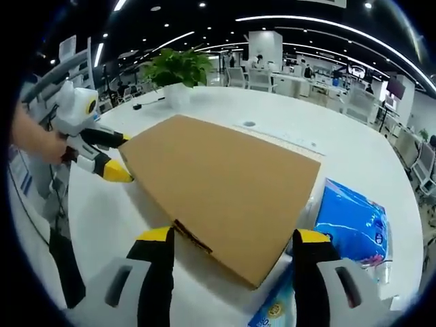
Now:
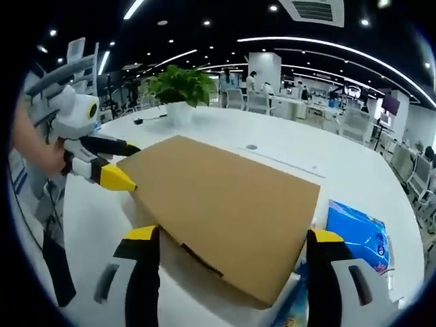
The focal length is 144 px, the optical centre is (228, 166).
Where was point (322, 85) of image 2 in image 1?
[326, 64]
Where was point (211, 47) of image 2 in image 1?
[209, 28]
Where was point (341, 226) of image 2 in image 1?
[338, 208]
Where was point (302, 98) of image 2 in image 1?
[305, 76]
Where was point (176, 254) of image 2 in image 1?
hidden
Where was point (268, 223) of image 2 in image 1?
[252, 201]
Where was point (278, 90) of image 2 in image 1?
[280, 68]
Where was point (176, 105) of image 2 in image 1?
[173, 87]
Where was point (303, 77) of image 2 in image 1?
[306, 55]
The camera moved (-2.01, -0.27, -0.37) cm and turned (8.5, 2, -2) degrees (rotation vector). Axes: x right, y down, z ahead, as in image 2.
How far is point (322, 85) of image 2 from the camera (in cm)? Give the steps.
Match in image 1: (326, 64)
Lens distortion: too large to triangulate
Depth ≈ 438.4 cm
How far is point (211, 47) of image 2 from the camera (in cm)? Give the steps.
Match in image 1: (209, 28)
Lens distortion: too large to triangulate
Depth ≈ 403.1 cm
